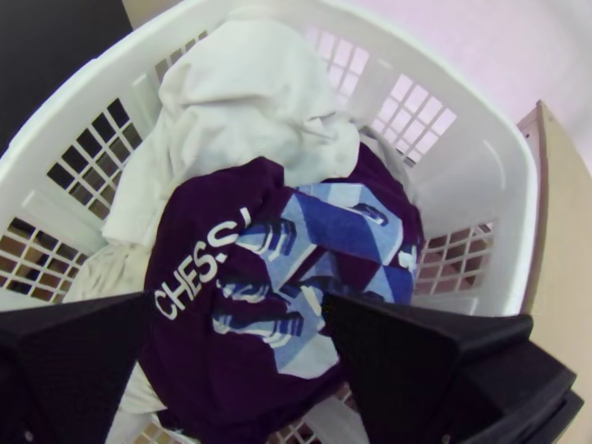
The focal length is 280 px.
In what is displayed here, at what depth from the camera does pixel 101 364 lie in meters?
0.057

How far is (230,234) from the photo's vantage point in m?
0.167

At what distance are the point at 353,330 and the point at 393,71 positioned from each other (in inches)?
11.43

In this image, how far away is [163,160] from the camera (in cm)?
24.0

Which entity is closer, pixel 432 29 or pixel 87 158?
pixel 87 158

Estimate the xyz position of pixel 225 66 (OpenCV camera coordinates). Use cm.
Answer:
(-6.1, -15.2, 24.0)

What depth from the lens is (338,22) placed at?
0.258m

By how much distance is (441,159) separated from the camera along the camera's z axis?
317 mm

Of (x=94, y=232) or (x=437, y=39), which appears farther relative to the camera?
(x=437, y=39)

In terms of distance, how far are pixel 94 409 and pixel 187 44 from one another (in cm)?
30.8

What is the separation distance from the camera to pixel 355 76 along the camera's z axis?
30.9 cm

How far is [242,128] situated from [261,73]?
0.220 feet

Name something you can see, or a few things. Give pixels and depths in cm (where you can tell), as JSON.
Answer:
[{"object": "dark t-shirt", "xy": [225, 370]}, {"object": "beige cloth", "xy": [108, 271], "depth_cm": 26.5}, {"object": "crumpled white cloth", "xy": [250, 99], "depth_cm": 24.2}]

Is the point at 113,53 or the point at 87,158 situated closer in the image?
the point at 113,53

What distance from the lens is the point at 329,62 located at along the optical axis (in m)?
0.308

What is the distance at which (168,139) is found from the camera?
0.768ft

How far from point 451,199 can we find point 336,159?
18.7 centimetres

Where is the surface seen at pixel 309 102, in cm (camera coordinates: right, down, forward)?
(1.7, -11.7, 26.3)
